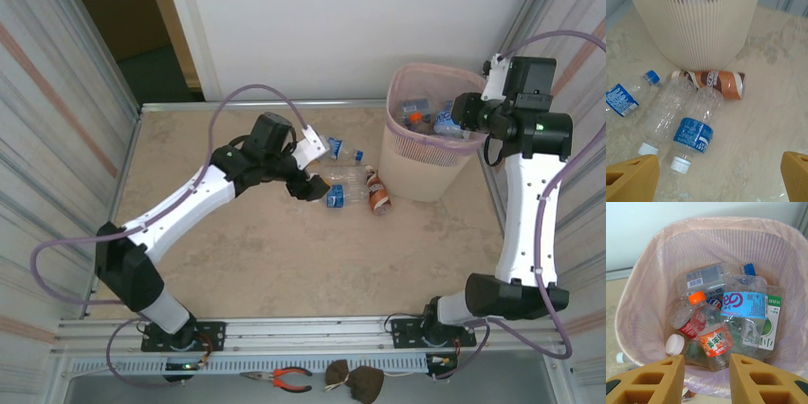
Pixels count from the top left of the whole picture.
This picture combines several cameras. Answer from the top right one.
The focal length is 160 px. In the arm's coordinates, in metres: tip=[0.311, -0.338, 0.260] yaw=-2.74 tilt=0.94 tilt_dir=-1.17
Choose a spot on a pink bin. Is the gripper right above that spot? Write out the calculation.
Pink bin: at (698, 34)
Where the gripper would land: (717, 177)
Gap right in the image ≈ -0.034 m
Gap up in the image ≈ 0.208 m
Image right, in the arm's axes = (cos(yaw), sin(yaw)) = (cos(-2.74), sin(-2.74)) = (-0.920, -0.391)
Image up, in the arm's axes = (-sin(yaw), cos(yaw)) = (0.391, -0.920)
Move = gap right · image right + gap up · image up = -0.034 · (-0.920, -0.391) + 0.208 · (0.391, -0.920) = (0.113, -0.178) m
Target = tip + move = (0.311, -0.338) + (0.113, -0.178) = (0.424, -0.516) m
Distance to move = √(0.113² + (-0.178)²) = 0.211 m
Lined up (within 0.02 m)? 0.211 ≥ 0.02, so no
